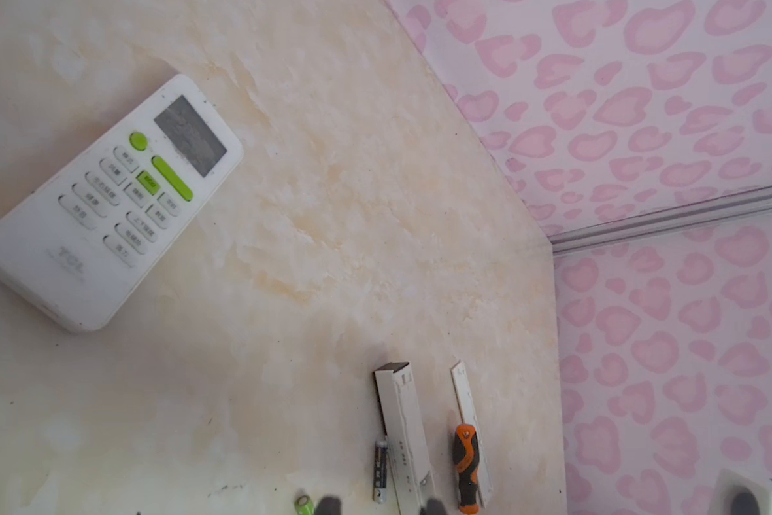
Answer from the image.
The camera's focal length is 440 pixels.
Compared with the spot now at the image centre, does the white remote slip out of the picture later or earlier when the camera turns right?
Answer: Earlier
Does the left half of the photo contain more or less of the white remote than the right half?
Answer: More
